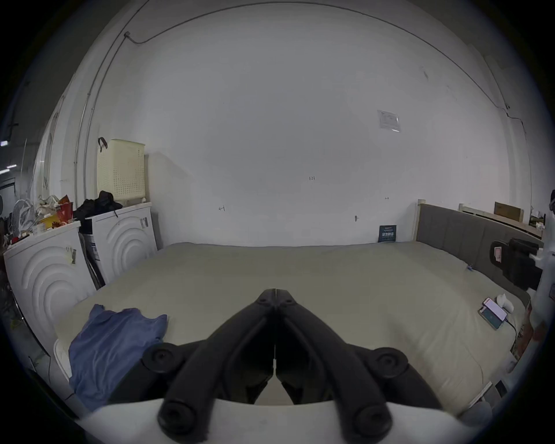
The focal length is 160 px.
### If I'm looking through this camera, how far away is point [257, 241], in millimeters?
1170 mm

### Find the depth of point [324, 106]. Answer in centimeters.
95 cm

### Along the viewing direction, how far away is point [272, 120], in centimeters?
99 cm

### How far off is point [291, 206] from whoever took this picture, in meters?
1.11 m

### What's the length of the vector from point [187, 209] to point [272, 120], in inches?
36 in

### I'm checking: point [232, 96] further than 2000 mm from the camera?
nope

